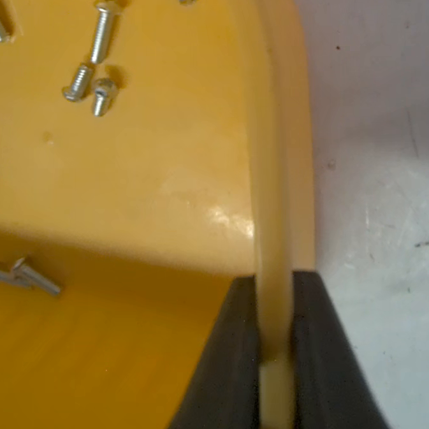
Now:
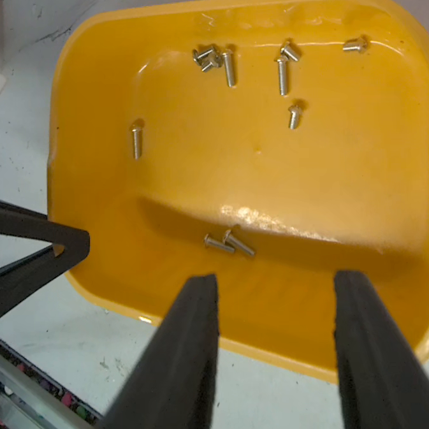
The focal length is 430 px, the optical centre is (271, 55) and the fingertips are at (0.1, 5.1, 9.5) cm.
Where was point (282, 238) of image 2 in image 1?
[106, 258]
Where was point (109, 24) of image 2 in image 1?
out of view
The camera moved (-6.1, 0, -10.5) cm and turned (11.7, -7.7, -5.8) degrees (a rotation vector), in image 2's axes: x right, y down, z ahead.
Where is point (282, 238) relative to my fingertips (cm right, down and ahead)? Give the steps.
Match in image 1: (106, 258)
Lens distortion: small
Corrected for the turn = (106, 258) rotated by (-11.7, 7.7, 5.8) degrees = (128, 348)
Shift in x = 128 - 282 = -154 px
Pixels from centre = 128 - 271 = -143 px
Depth = (focal length * move right - pixels from centre * move ahead) / shift = (430 * (-6.1) - (-143) * (-10.5)) / (-154) = (-2623 - 1501.5) / (-154) = -4124.5 / (-154) = 26.8 cm
Right of the camera ≈ 0.7 cm
Down from the camera ≈ 10.7 cm
From the fingertips = (right, down, depth) - fingertips = (0.7, 10.7, 26.8) - (0.1, 5.1, 9.5) = (0.6, 5.6, 17.3) cm
If I closed now, would that point be between the fingertips? no
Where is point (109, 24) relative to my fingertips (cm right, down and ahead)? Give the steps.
Match in image 1: out of view, so can't triangulate
Estimated depth ≈ 27.5 cm
Right of the camera ≈ -10.3 cm
Down from the camera ≈ -1.8 cm
From the fingertips = (right, down, depth) - fingertips = (-10.3, -1.8, 27.5) - (0.1, 5.1, 9.5) = (-10.4, -6.9, 18.0) cm
If I closed now, would that point be between the fingertips? no
